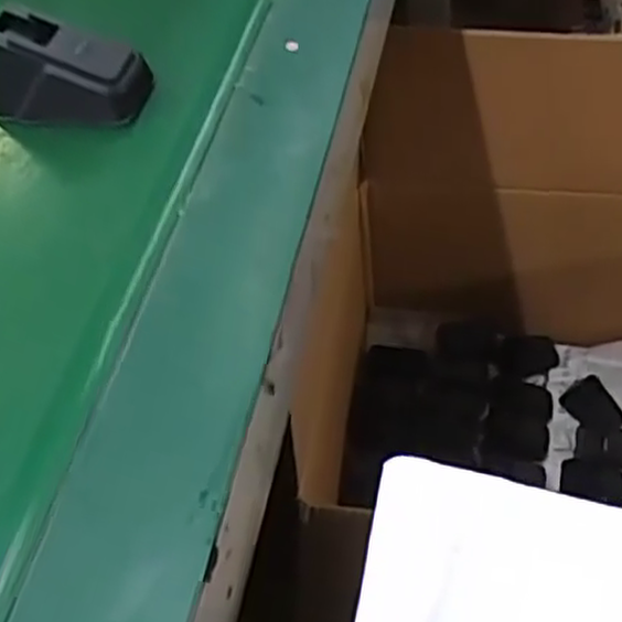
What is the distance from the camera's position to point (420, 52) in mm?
702

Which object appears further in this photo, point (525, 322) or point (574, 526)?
point (525, 322)

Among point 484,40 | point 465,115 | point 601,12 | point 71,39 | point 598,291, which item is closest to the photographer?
point 71,39

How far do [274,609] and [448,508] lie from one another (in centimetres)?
33.4

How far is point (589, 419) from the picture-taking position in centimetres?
86.1

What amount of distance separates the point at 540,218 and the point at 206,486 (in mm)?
626

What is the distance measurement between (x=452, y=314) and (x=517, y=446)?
0.17 meters

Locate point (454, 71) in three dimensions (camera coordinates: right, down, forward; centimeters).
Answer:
(12.7, -21.1, 71.0)

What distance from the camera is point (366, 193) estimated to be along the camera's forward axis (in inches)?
32.69

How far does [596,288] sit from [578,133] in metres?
0.20

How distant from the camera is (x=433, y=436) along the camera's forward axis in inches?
36.45

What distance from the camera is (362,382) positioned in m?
0.94

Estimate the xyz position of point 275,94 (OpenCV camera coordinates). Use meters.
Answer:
(-0.016, -0.102, 0.387)

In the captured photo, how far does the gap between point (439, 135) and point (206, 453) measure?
0.56m

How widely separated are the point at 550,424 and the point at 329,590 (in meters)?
0.40

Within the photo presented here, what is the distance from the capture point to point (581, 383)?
34.40 inches

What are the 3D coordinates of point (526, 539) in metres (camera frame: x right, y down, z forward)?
(0.076, 0.081, 0.285)

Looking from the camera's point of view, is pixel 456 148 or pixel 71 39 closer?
pixel 71 39

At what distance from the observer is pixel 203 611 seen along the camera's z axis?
0.27 m

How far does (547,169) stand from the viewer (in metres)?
0.77

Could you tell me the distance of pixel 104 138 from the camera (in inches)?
15.60

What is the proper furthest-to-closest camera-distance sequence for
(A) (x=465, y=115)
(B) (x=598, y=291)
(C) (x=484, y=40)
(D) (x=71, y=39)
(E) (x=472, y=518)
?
(B) (x=598, y=291), (A) (x=465, y=115), (C) (x=484, y=40), (D) (x=71, y=39), (E) (x=472, y=518)

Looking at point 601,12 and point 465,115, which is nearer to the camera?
point 465,115
